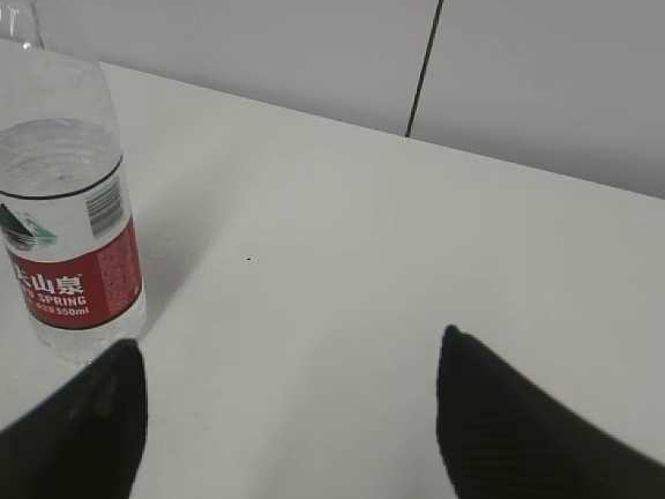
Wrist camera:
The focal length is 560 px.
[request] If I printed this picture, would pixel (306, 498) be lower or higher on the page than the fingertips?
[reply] lower
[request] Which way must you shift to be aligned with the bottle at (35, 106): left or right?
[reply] left
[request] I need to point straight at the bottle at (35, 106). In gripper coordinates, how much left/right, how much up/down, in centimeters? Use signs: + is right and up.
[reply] [-10.1, 3.2]
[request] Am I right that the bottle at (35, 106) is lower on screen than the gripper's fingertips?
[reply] no
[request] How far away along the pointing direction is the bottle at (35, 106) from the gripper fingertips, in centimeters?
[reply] 13.6
